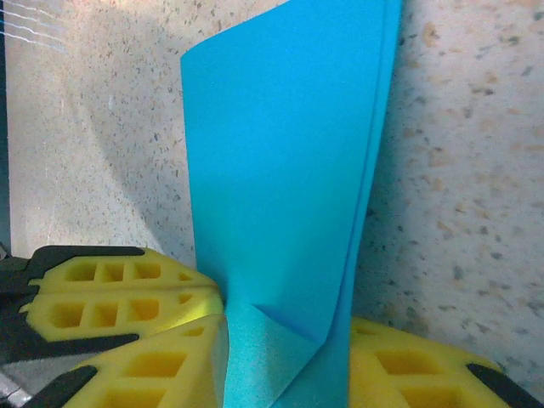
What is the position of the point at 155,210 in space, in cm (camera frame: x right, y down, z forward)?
(-6.4, 0.2, 18.1)

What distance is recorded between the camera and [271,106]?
11.1 centimetres

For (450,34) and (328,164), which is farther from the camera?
(328,164)

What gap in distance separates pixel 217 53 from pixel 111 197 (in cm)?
13.9

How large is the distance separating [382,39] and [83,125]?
0.257 meters

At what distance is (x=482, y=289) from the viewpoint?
73 millimetres

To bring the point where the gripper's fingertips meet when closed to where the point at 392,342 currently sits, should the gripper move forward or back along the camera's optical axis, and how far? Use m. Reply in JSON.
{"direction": "back", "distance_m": 0.020}

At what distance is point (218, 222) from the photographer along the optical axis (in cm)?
13.6

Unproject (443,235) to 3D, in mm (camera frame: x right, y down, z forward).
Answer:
(40, 7, 78)

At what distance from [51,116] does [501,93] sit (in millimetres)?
391

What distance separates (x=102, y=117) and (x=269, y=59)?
171mm

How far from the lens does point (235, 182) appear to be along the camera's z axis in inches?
4.99

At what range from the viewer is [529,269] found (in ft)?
0.219

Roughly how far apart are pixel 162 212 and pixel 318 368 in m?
0.113

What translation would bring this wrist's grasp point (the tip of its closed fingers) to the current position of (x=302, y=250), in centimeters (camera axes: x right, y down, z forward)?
(0.8, -2.1, 1.1)

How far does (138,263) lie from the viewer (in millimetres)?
134

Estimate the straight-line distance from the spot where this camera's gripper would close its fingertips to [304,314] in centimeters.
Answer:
1.4

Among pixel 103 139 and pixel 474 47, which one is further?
pixel 103 139

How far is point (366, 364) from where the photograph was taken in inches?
2.54

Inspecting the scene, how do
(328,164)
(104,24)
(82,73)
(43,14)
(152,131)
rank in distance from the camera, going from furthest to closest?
(43,14) → (82,73) → (104,24) → (152,131) → (328,164)

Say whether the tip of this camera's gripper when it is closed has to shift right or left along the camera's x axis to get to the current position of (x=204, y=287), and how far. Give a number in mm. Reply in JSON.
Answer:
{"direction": "left", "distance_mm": 28}

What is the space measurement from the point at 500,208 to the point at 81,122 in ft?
0.962

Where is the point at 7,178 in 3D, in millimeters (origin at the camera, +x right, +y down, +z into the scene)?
(-467, -52, 578)

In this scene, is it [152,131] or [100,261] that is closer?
[100,261]

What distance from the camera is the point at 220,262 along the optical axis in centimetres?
13.6

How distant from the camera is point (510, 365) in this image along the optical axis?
70 mm

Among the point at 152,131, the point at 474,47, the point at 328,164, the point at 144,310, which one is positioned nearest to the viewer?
the point at 474,47
